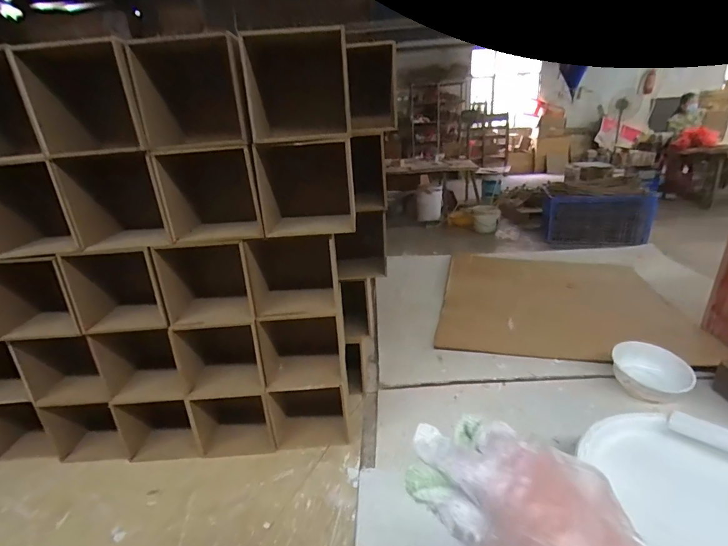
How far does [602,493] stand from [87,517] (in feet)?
2.001

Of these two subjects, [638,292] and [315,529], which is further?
[638,292]

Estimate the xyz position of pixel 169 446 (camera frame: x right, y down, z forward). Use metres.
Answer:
(-0.297, 0.265, 0.604)

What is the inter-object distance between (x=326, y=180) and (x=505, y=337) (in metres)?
0.511

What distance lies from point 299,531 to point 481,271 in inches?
35.77

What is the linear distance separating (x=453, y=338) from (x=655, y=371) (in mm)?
349

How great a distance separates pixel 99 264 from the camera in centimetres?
54.8

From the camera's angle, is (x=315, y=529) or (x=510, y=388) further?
(x=510, y=388)

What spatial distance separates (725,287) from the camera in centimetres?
77.0

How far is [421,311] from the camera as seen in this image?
974 mm

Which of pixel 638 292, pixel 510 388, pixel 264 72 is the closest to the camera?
pixel 264 72

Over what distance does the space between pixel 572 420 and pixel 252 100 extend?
0.641 meters

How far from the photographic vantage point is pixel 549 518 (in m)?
0.194

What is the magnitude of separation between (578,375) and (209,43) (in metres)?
0.790

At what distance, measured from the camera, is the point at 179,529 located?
1.601ft

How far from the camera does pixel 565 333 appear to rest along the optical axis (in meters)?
0.858

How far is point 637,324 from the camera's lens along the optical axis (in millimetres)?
866

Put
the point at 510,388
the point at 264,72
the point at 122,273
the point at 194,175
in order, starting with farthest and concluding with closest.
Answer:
1. the point at 510,388
2. the point at 122,273
3. the point at 194,175
4. the point at 264,72

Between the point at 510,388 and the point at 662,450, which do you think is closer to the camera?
the point at 662,450

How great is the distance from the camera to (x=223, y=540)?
472 mm

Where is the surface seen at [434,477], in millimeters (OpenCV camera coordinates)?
(45, 132, 254)

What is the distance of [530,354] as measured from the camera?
0.797m

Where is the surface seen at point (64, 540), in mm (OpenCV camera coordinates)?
(-372, 332, 491)
